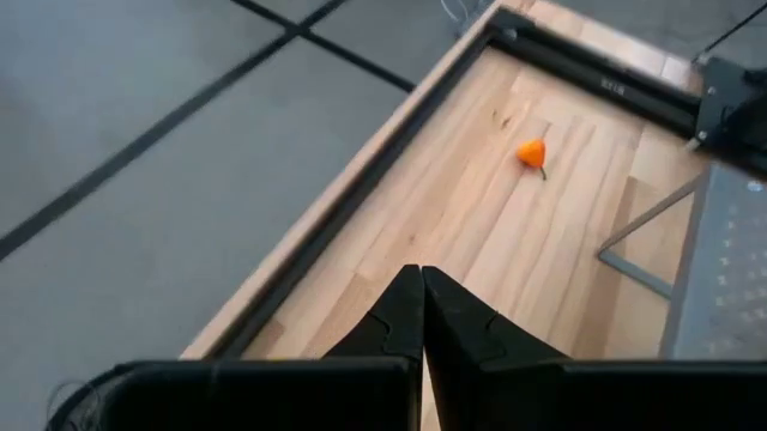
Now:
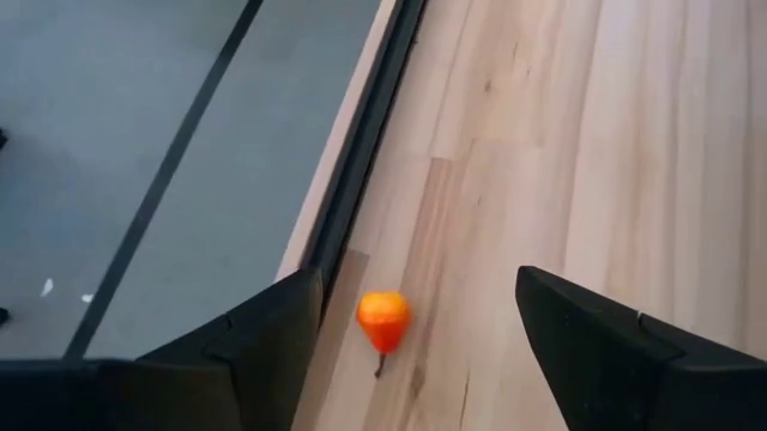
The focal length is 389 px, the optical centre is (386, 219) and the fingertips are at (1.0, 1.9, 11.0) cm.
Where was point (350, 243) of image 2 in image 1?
[275, 316]
